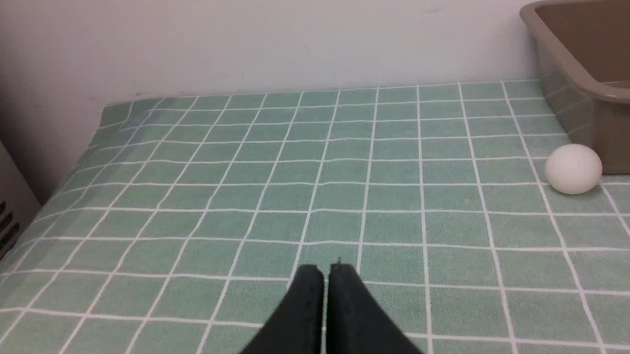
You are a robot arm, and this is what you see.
Q1. Given the spot at (216, 84) and the spot at (35, 249), return the one farther from the camera.
A1. the spot at (216, 84)

Q2. Along the viewing direction, how far away is the spot at (183, 234)? No need to be exact.
A2. ~407 millimeters

Q3. the depth at the spot at (169, 316)? No need to be exact.
A3. ~330 millimeters

